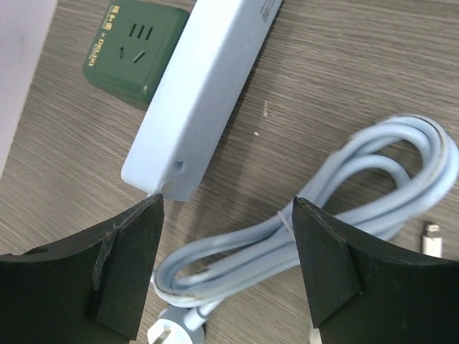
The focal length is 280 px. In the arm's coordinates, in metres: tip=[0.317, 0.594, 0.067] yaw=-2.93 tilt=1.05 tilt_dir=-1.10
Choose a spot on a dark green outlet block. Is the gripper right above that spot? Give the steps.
Dark green outlet block: at (137, 54)
Where the gripper would land: (251, 205)
Gap right in the image ≈ -0.042 m
Gap up in the image ≈ 0.082 m
Image right, in the arm's axes = (cos(yaw), sin(yaw)) = (cos(-2.93), sin(-2.93)) = (-0.978, -0.210)
Image up, in the arm's axes = (-sin(yaw), cos(yaw)) = (0.210, -0.978)
Move = gap right * image right + gap up * image up = -0.042 * (-0.978, -0.210) + 0.082 * (0.210, -0.978) = (0.058, -0.071) m
Target = tip + move = (0.317, 0.594) + (0.058, -0.071) = (0.375, 0.523) m
Distance to move = sqrt(0.058^2 + (-0.071)^2) = 0.092 m
Lined up (within 0.02 m)? 0.092 >= 0.02, so no
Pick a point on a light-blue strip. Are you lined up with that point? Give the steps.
Light-blue strip: at (209, 86)
Where the gripper would land: (251, 205)
Gap right in the image ≈ -0.004 m
Gap up in the image ≈ 0.062 m
Image right, in the arm's axes = (cos(yaw), sin(yaw)) = (cos(-2.93), sin(-2.93)) = (-0.978, -0.210)
Image up, in the arm's axes = (-sin(yaw), cos(yaw)) = (0.210, -0.978)
Move = gap right * image right + gap up * image up = -0.004 * (-0.978, -0.210) + 0.062 * (0.210, -0.978) = (0.017, -0.060) m
Target = tip + move = (0.317, 0.594) + (0.017, -0.060) = (0.334, 0.534) m
Distance to move = sqrt(0.017^2 + (-0.060)^2) = 0.062 m
Lined up (within 0.02 m)? 0.062 >= 0.02, so no
